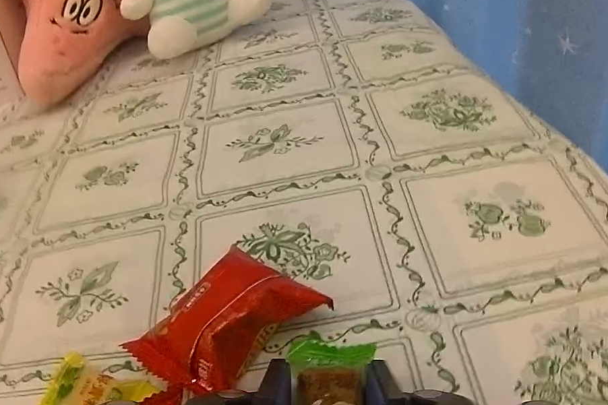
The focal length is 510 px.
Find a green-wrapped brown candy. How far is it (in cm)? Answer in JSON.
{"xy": [329, 384], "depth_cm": 12.6}
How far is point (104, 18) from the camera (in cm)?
38.7
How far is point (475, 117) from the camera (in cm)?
27.1
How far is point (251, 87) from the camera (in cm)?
33.3
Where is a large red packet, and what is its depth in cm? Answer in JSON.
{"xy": [230, 325], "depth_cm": 16.7}
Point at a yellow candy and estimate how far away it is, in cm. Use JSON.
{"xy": [85, 387], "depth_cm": 17.0}
